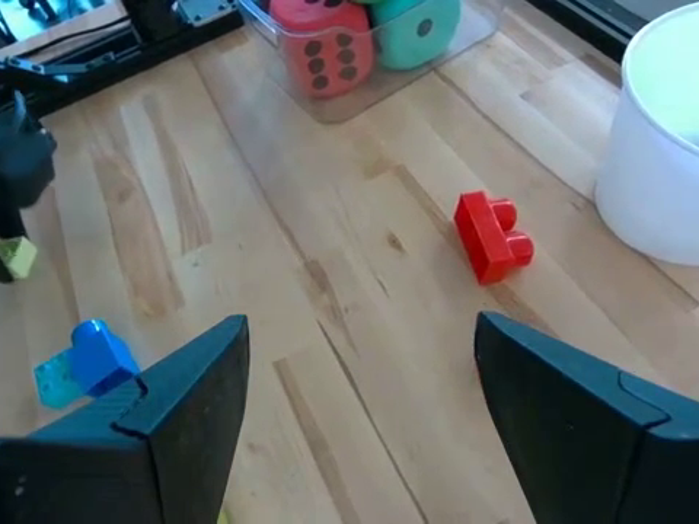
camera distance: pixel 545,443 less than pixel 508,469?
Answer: yes
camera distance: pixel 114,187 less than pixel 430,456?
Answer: no
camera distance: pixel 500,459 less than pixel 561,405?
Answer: no
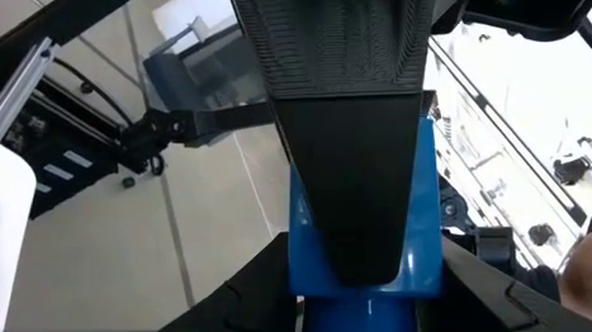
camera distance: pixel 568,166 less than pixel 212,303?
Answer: no
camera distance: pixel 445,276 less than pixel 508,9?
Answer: yes
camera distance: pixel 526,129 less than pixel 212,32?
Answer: no
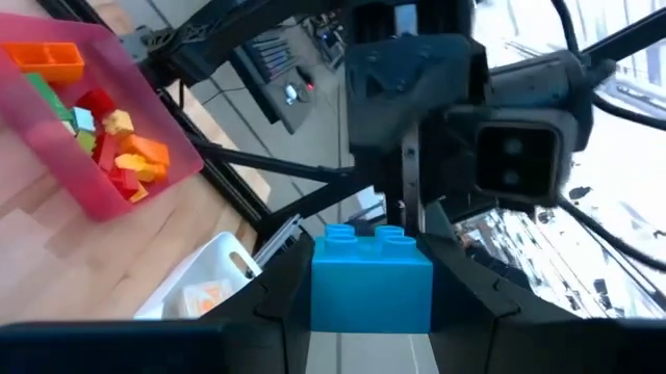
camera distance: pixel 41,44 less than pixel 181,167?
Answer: yes
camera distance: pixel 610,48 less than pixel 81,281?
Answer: no
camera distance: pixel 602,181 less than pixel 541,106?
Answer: no
